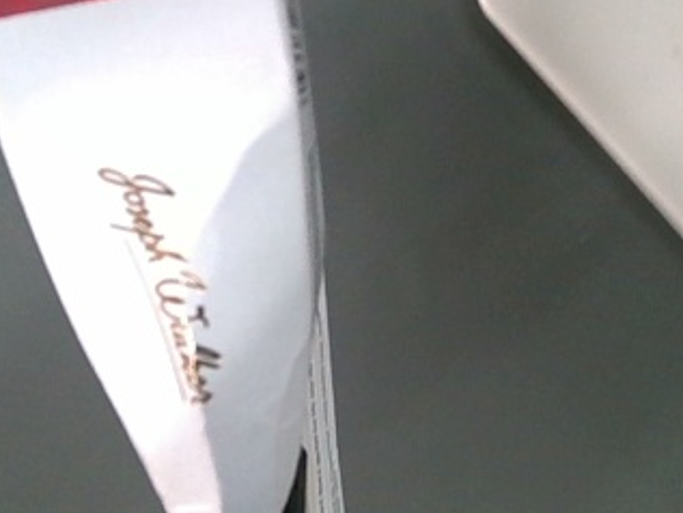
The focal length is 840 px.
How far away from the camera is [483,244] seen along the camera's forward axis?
49.2 centimetres

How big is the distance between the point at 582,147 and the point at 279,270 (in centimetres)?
41.0

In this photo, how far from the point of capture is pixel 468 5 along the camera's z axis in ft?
1.499

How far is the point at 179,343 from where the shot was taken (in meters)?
0.109

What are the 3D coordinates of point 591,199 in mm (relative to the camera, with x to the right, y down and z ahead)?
(147, -34, 496)

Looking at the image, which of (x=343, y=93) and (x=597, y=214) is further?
(x=597, y=214)

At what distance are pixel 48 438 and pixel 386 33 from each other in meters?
0.299

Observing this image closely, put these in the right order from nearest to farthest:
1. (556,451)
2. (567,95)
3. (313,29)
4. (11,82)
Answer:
1. (11,82)
2. (313,29)
3. (567,95)
4. (556,451)

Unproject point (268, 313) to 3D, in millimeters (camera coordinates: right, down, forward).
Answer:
(-10, 7, 112)

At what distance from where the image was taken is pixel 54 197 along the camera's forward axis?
105 millimetres

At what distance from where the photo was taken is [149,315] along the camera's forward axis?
0.356ft

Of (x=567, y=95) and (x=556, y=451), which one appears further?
(x=556, y=451)

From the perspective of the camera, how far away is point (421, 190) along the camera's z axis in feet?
1.570

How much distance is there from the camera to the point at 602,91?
1.574ft

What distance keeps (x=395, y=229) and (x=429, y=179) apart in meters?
0.034

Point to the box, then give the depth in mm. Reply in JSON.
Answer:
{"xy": [160, 220], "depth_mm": 106}

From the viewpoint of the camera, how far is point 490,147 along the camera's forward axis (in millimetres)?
479

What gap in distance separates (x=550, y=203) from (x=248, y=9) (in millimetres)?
413
